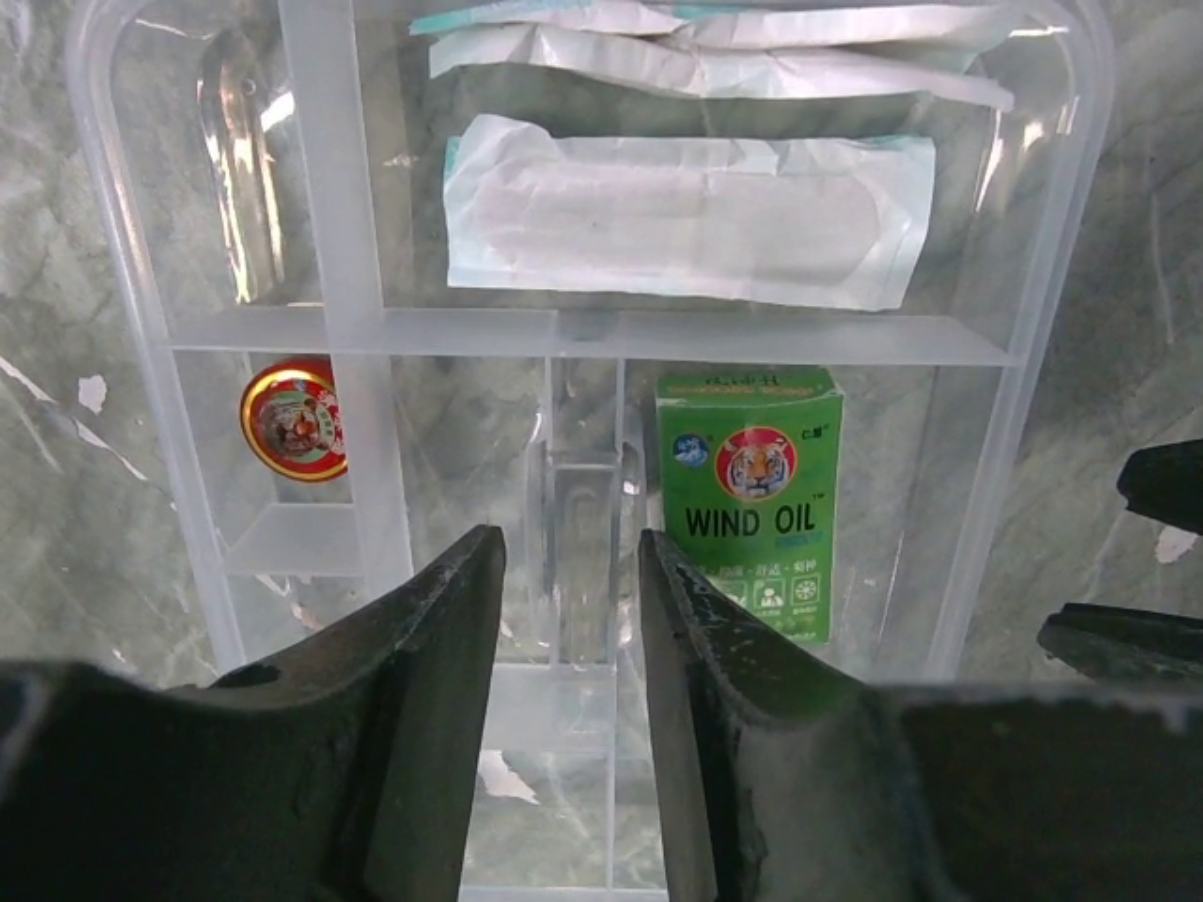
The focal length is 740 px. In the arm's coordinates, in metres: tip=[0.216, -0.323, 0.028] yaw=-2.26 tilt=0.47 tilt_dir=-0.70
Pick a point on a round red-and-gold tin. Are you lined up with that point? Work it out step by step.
Round red-and-gold tin: at (290, 403)
Spot straight below the gripper: (606, 510)
Error right in the image ≈ -0.064 m
Error up in the image ≈ 0.027 m
Image right, in the arm's axes = (cos(yaw), sin(yaw)) = (cos(-2.26), sin(-2.26)) = (-0.636, -0.772)
Image up, in the arm's axes = (-sin(yaw), cos(yaw)) = (0.772, -0.636)
Move = error right · image right + error up · image up = -0.064 · (-0.636, -0.772) + 0.027 · (0.772, -0.636) = (0.062, 0.032) m
Target = tip + move = (0.216, -0.323) + (0.062, 0.032) = (0.278, -0.291) m
Distance to move = √(0.062² + 0.032²) = 0.070 m
Lined up (within 0.02 m)? 0.070 ≥ 0.02, so no
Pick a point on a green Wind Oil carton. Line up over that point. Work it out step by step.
Green Wind Oil carton: at (749, 440)
Spot straight below the gripper: (606, 510)
Error right in the image ≈ 0.027 m
Error up in the image ≈ 0.024 m
Image right, in the arm's axes = (cos(yaw), sin(yaw)) = (cos(-2.26), sin(-2.26)) = (-0.636, -0.772)
Image up, in the arm's axes = (-sin(yaw), cos(yaw)) = (0.772, -0.636)
Move = error right · image right + error up · image up = 0.027 · (-0.636, -0.772) + 0.024 · (0.772, -0.636) = (0.001, -0.036) m
Target = tip + move = (0.216, -0.323) + (0.001, -0.036) = (0.217, -0.359) m
Distance to move = √(0.001² + (-0.036)²) = 0.036 m
Lined up to begin with (within 0.02 m)? 0.036 ≥ 0.02, so no
